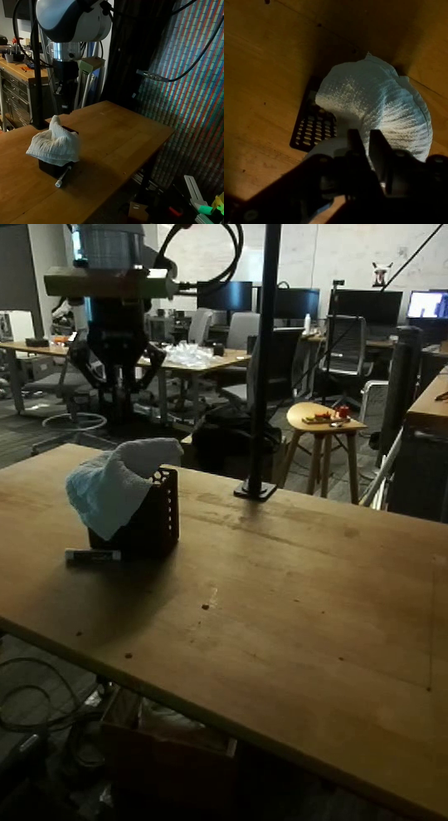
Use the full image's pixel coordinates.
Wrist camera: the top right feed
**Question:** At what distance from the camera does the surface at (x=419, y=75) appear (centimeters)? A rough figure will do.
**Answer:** The surface at (x=419, y=75) sits about 40 cm away.

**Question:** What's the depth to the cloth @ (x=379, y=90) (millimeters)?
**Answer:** About 245 mm from the camera.

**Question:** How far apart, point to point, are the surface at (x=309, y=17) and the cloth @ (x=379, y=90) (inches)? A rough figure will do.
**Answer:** Looks like 8 in.

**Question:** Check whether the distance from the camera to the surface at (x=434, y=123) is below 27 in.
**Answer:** yep

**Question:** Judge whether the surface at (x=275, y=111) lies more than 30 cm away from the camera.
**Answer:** yep

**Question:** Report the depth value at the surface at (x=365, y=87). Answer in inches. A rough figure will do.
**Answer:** Maybe 10 in.

